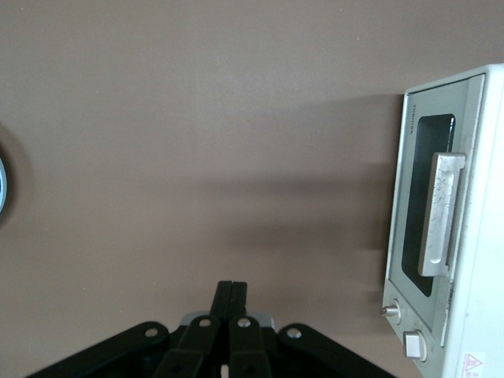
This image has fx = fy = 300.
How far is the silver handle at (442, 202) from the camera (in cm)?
32.2
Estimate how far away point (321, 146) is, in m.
0.492
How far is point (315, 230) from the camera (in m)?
0.519
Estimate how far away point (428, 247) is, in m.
0.320
